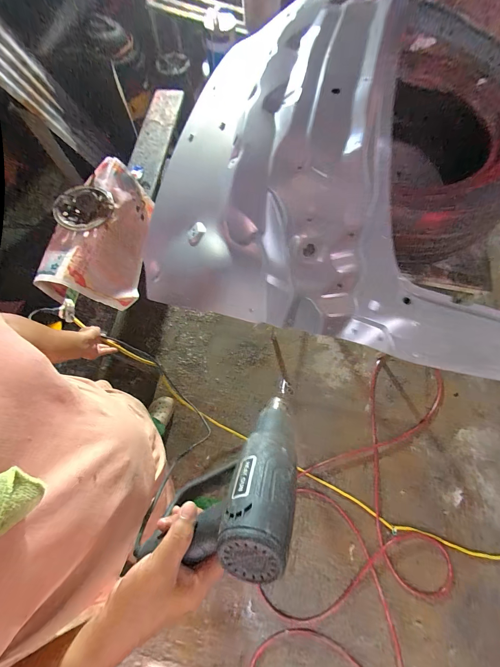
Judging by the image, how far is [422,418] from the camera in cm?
142.4

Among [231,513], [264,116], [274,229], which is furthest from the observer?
[264,116]

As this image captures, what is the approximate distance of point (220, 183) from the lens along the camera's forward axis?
1081 millimetres

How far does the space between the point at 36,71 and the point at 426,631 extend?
3.148m

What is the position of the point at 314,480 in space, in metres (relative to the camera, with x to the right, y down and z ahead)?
(0.303, 0.685, 1.319)

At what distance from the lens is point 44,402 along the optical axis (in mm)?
299

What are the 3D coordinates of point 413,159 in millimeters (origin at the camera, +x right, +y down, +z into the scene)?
(579, -618, 1001)

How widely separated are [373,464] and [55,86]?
2586mm

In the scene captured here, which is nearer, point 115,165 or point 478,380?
point 115,165

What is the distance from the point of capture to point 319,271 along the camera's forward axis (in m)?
0.602

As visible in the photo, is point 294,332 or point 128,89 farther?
point 128,89

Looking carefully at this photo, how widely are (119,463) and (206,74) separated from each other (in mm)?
2416

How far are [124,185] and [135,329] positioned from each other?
2.303 ft

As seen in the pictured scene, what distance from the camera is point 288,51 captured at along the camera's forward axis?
2.652 ft

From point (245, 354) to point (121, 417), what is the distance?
111.2 centimetres

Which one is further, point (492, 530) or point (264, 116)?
point (492, 530)

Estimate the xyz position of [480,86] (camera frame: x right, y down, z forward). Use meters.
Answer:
(0.736, -0.788, 0.903)

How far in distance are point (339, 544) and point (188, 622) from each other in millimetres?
679

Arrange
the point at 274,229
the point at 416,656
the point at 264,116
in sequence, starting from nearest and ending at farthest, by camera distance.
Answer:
the point at 274,229
the point at 264,116
the point at 416,656

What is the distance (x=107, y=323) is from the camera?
1179 millimetres

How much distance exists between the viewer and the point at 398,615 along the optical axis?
3.736ft

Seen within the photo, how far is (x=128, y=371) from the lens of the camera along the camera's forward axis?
55.54 inches

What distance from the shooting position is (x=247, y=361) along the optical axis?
1514 millimetres
